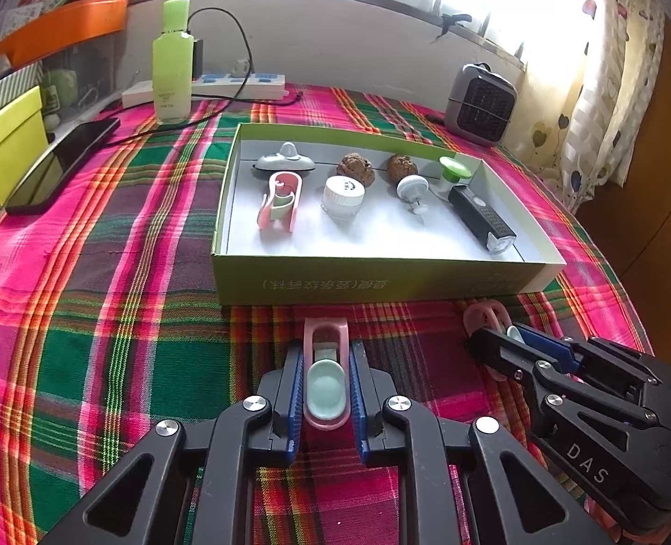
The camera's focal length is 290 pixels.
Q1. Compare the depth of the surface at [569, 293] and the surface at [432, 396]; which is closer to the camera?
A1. the surface at [432, 396]

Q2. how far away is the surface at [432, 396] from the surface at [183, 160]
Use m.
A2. 0.254 m

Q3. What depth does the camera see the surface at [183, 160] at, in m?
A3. 0.211 m

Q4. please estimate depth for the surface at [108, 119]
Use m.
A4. 0.223 m

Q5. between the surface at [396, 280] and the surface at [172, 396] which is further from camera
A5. the surface at [396, 280]

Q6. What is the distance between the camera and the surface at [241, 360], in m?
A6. 0.120 m

